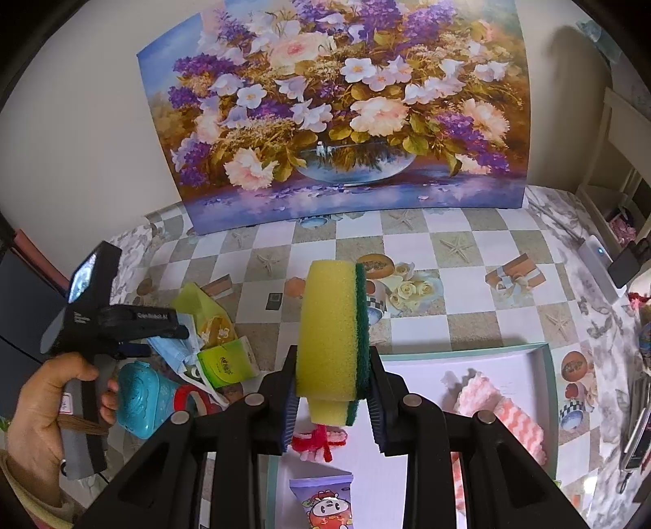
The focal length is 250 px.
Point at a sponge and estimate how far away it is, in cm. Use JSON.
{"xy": [333, 340], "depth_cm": 10.0}
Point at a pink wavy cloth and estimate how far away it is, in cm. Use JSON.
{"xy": [480, 394], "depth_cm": 20.3}
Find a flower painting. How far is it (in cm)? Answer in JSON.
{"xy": [288, 109], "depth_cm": 27.1}
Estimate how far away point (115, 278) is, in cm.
44.3
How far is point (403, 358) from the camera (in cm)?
22.8
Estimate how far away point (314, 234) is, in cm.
36.5
